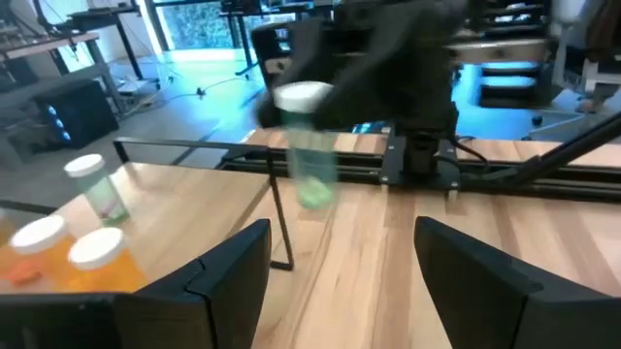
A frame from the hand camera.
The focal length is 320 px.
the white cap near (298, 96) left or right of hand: Left.
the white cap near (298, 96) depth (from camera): 0.14 m.
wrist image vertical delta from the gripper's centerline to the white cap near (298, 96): 0.04 m up.
